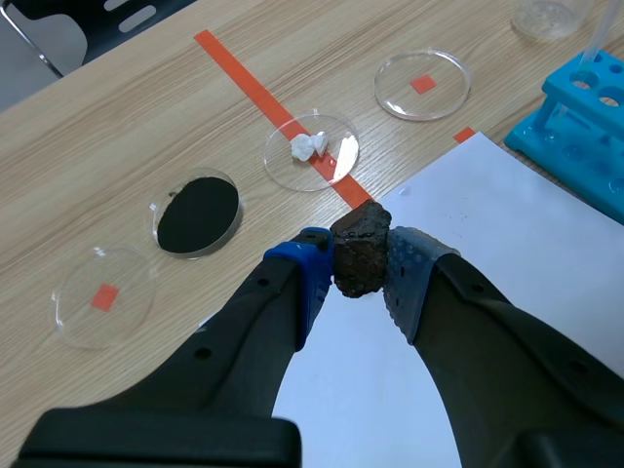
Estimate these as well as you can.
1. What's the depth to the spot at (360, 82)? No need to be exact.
39 cm
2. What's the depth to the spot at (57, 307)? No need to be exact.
33 cm
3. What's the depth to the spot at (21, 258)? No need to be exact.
36 cm
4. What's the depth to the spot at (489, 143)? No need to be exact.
34 cm
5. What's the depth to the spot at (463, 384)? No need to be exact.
10 cm
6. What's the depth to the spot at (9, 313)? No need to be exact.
34 cm
